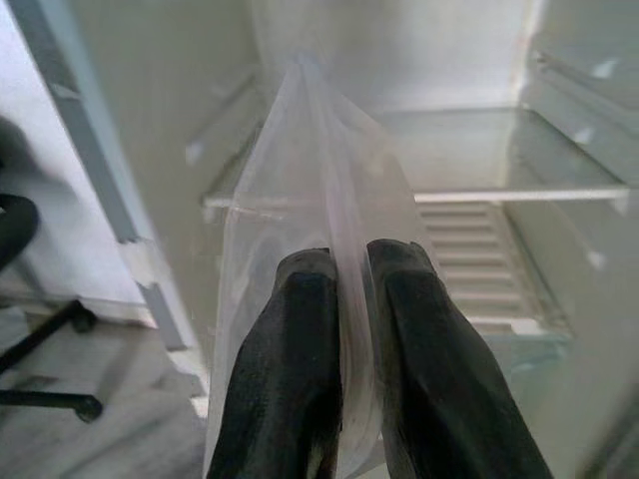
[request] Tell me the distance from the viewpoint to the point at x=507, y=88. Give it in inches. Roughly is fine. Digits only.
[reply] 21
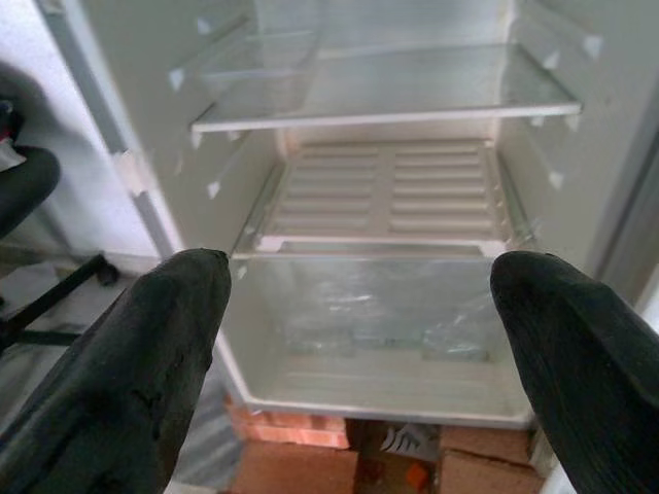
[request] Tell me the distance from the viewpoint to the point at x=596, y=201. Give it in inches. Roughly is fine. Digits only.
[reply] 14
